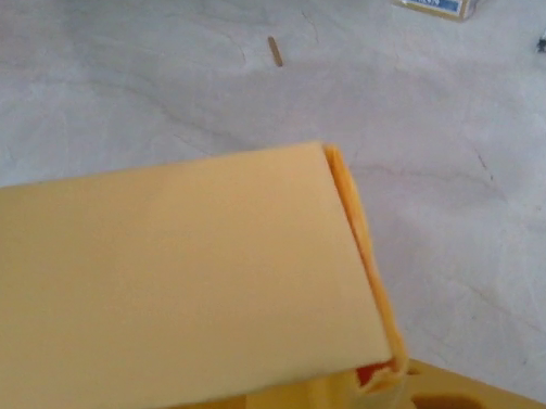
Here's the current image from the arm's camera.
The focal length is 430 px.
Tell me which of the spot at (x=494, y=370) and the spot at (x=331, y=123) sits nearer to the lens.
spot at (x=494, y=370)
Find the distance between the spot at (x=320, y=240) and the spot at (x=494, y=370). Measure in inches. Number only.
4.6
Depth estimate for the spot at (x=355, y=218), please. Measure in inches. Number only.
2.5
